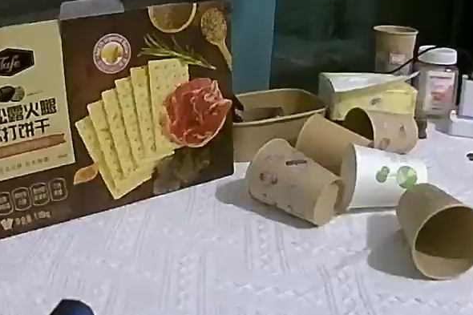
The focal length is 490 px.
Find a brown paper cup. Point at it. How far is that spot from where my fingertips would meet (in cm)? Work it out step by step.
Where the fingertips would meet: at (296, 287), depth: about 13.1 cm
Brown paper cup: at (284, 177), depth: about 49.9 cm
Forward = object depth - fingertip depth = 49.9 - 13.1 = 36.8 cm
Right of the fingertips: about -1.4 cm
Down from the fingertips: about -1.6 cm
Straight-line distance = sqrt(forward^2 + right^2 + down^2) = sqrt(36.8^2 + (-1.4)^2 + (-1.6)^2) = 36.9 cm
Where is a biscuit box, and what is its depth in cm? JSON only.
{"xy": [83, 94], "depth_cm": 46.3}
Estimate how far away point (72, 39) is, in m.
0.436
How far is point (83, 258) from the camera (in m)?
0.434
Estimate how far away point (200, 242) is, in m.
0.475
